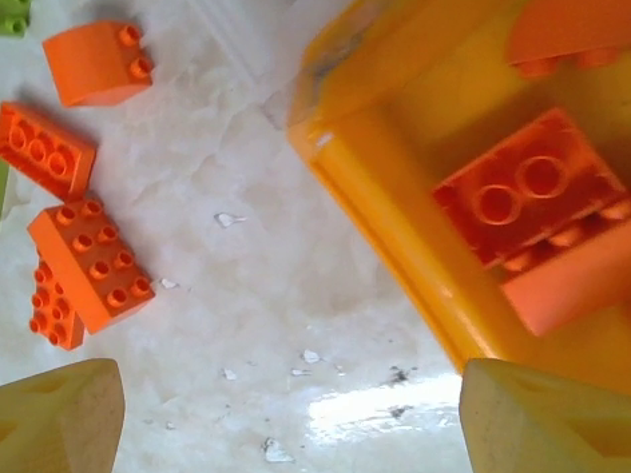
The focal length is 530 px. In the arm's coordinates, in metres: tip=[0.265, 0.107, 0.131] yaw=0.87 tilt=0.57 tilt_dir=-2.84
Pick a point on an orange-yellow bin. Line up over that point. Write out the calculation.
Orange-yellow bin: pixel (395, 194)
Going straight down, the gripper lands at: (412, 264)
Error right in the picture ≈ -0.007 m
Error up in the picture ≈ 0.020 m
Picture right, in the arm's axes = (cos(yaw), sin(yaw)) = (cos(0.87), sin(0.87)) = (0.645, 0.764)
Picture up, in the arm's axes = (-sin(yaw), cos(yaw)) = (-0.764, 0.645)
Move = error right × picture right + error up × picture up = -0.007 × (0.645, 0.764) + 0.020 × (-0.764, 0.645) = (-0.020, 0.008) m
New position = tip + move = (0.265, 0.107) + (-0.020, 0.008) = (0.245, 0.115) m
Distance to move = √((-0.020)² + 0.008²) = 0.022 m
Lined up to begin with (within 0.02 m)? 0.022 ≥ 0.02, so no
